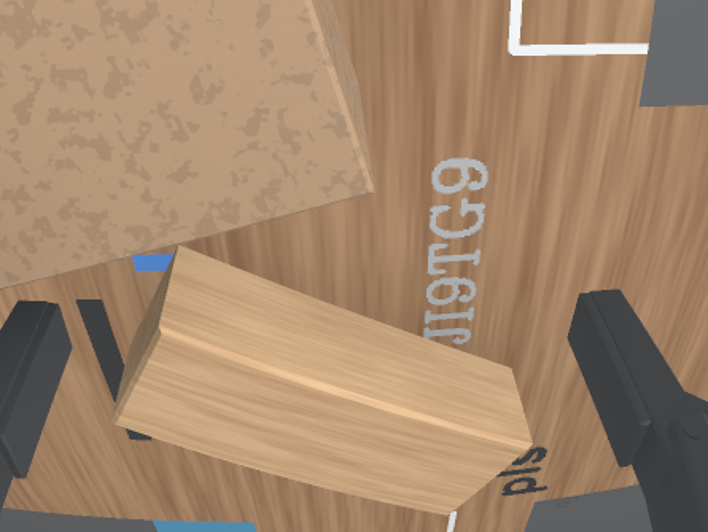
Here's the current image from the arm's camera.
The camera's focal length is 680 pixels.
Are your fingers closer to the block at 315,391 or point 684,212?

the block at 315,391

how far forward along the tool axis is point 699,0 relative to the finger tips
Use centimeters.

approximately 2.9 centimetres

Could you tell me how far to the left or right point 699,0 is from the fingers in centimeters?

8.2 centimetres right

